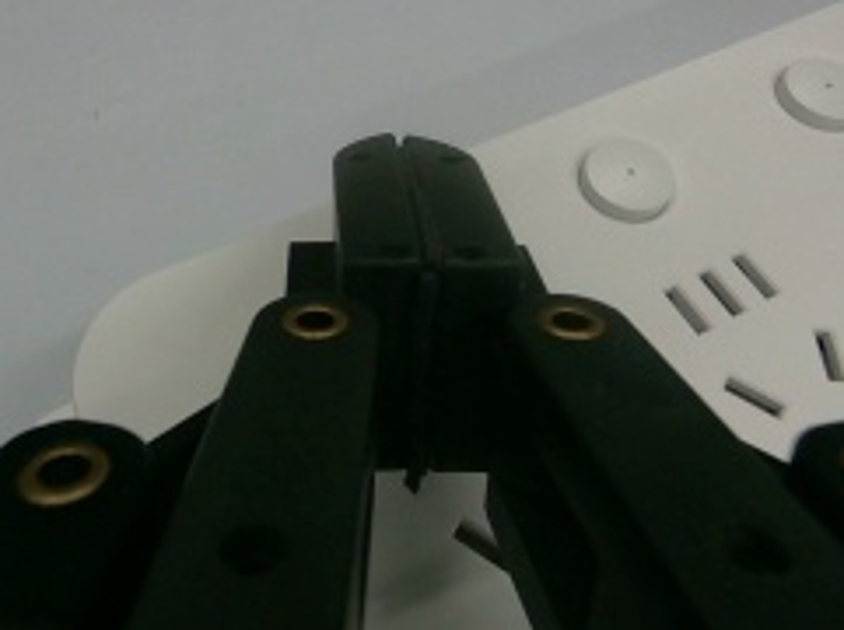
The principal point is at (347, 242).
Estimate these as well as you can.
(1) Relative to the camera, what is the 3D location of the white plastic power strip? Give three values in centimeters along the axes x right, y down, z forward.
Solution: (7.5, -0.7, 12.1)
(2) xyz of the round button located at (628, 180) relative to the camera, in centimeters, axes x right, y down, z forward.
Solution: (4.5, -1.0, 12.2)
